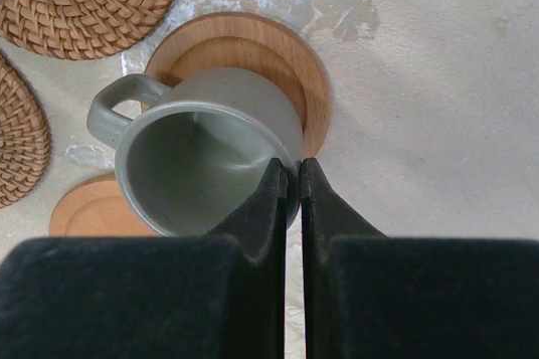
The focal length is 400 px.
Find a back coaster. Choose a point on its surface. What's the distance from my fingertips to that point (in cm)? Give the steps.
Where the fingertips would meet: pixel (295, 164), depth ≈ 15.0 cm
Back coaster: pixel (262, 47), depth ≈ 17.8 cm
Ahead = object depth − fingertip depth = 17.8 − 15.0 = 2.8 cm
Right of the fingertips ≈ -1.5 cm
Down from the fingertips ≈ -5.0 cm
Distance = √(ahead² + right² + down²) = √(2.8² + (-1.5)² + (-5.0)²) = 5.9 cm
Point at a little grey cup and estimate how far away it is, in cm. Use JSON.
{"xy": [202, 159], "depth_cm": 17.8}
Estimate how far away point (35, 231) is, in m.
0.223
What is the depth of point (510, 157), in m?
0.201
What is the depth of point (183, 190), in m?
0.166
